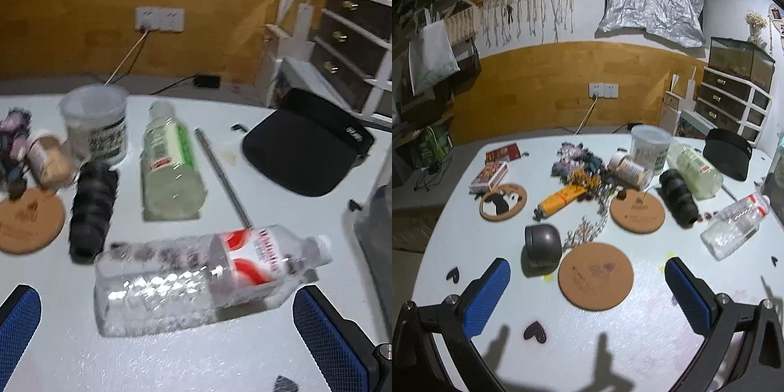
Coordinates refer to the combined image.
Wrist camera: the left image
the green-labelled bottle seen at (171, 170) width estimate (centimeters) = 6.3
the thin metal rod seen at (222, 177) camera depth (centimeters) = 38.6
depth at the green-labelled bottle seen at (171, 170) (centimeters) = 30.6
